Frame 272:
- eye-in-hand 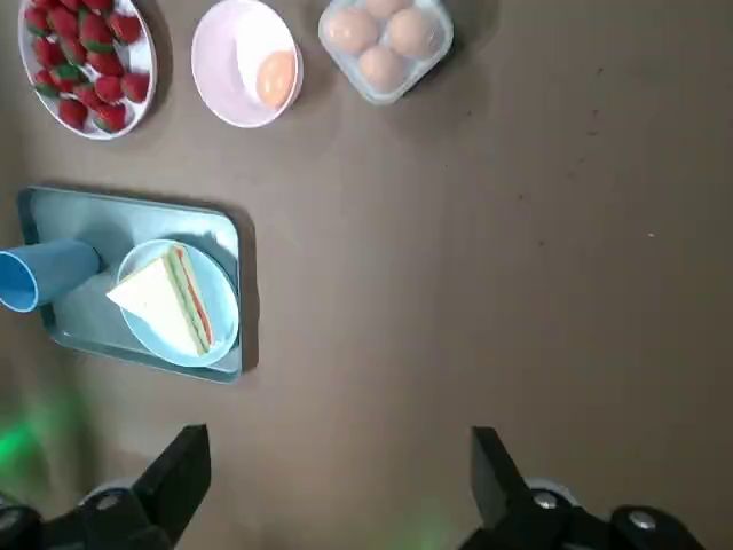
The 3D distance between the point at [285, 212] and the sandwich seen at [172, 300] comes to 0.177 m.
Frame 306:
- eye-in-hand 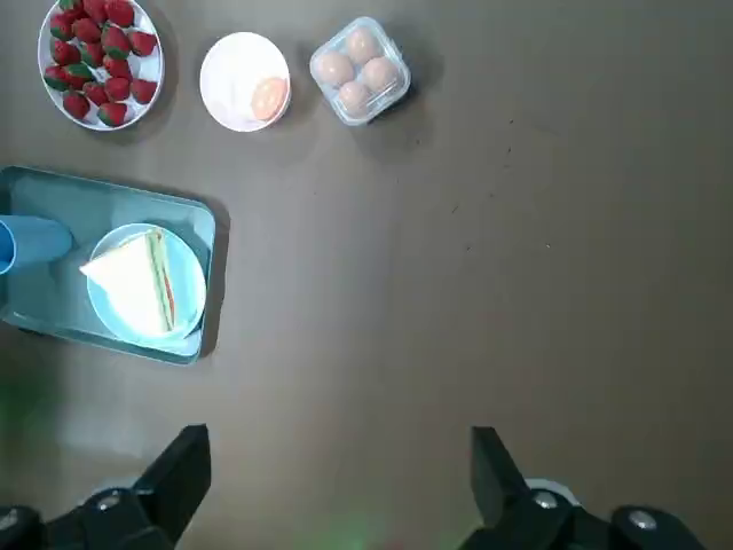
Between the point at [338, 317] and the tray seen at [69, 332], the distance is 0.426 m.
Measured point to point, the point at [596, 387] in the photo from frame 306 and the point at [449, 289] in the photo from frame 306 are 0.246 m apart.
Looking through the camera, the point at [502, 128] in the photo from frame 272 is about 0.445 m away.
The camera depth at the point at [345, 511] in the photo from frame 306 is 0.694 m.
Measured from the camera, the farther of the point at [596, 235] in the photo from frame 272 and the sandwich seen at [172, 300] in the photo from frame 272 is the sandwich seen at [172, 300] in the photo from frame 272.
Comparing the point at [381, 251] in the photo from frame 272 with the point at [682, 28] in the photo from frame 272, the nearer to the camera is the point at [682, 28] in the photo from frame 272.
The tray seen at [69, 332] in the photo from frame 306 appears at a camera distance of 0.685 m.
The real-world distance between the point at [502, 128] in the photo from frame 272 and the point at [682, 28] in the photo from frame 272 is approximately 0.165 m.
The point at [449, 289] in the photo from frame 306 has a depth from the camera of 0.612 m.
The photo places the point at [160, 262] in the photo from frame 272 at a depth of 0.525 m.
